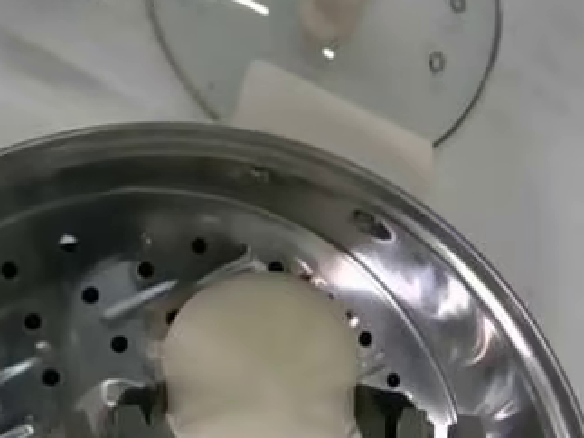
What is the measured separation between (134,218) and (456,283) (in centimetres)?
12.9

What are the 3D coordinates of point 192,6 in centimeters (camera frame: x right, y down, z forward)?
(-7.1, -15.0, 42.4)

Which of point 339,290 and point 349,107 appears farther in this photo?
point 339,290

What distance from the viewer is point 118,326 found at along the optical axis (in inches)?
9.23

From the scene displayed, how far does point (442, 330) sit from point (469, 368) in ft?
0.063

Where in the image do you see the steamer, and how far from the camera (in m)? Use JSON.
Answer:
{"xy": [516, 357], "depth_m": 0.222}

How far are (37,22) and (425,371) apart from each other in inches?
12.95

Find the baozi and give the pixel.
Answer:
(257, 362)

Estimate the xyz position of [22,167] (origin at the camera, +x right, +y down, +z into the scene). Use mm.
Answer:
(-78, -15, 165)

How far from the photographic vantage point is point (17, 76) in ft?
1.246

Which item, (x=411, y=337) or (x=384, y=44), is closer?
(x=411, y=337)

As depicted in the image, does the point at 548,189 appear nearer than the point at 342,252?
No

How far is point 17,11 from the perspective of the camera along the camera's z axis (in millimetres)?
387

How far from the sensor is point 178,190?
0.234 meters

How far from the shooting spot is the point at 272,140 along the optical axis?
19.7 centimetres

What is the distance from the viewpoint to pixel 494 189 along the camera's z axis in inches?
19.16

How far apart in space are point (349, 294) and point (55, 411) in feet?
0.436

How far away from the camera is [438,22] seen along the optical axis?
1.604ft

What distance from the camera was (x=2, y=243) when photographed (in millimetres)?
222
